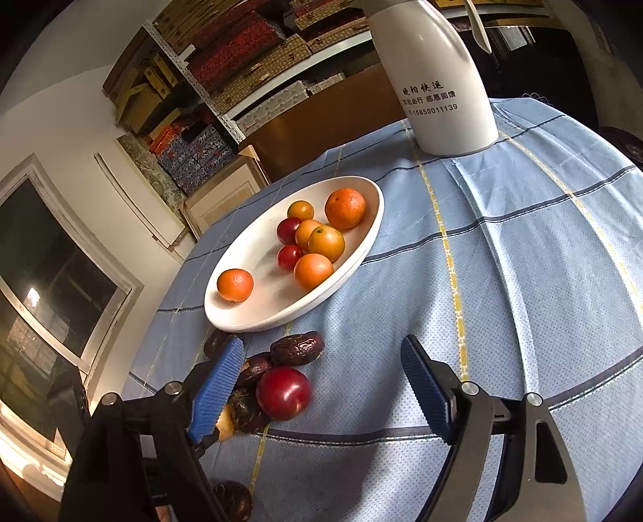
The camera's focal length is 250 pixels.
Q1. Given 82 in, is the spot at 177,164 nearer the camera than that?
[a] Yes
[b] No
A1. [a]

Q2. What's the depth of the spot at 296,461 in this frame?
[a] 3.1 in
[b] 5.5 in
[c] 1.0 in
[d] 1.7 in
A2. [b]

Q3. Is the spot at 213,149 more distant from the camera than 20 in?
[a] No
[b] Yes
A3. [b]

